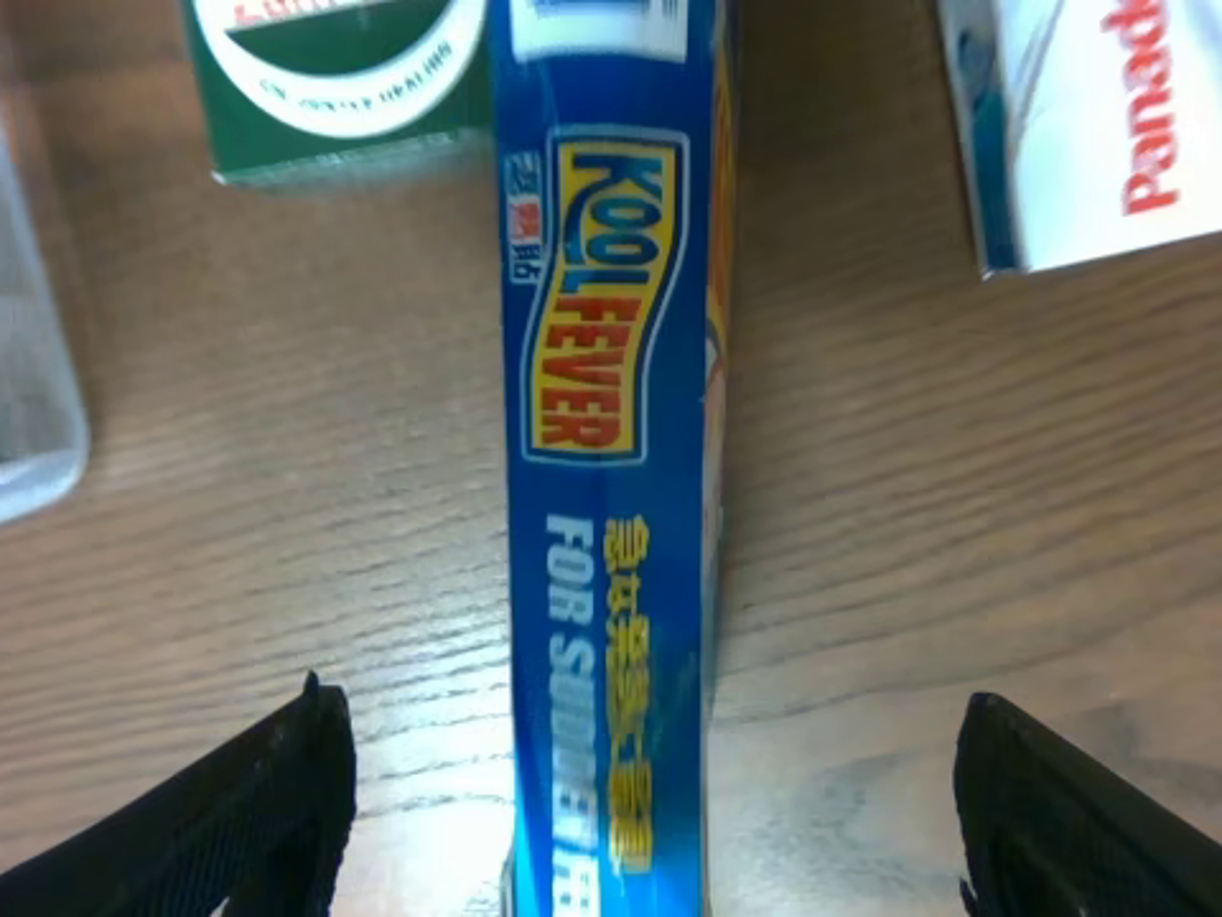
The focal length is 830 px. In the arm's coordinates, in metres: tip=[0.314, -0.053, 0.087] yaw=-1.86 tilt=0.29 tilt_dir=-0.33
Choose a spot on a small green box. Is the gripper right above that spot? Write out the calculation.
Small green box: at (342, 80)
Spot straight below the gripper: (652, 757)
Gap right in the picture ~ -0.060 m
Gap up in the picture ~ 0.096 m
Picture right, in the arm's axes = (cos(yaw), sin(yaw)) = (cos(-1.86), sin(-1.86)) = (-0.285, -0.958)
Picture up, in the arm's axes = (-sin(yaw), cos(yaw)) = (0.958, -0.285)
Move = gap right * picture right + gap up * picture up = -0.060 * (-0.285, -0.958) + 0.096 * (0.958, -0.285) = (0.109, 0.030) m
New position = tip + move = (0.314, -0.053) + (0.109, 0.030) = (0.423, -0.023) m
Length of the move = sqrt(0.109**2 + 0.030**2) = 0.113 m
Lined up (within 0.02 m)? 0.113 >= 0.02, so no
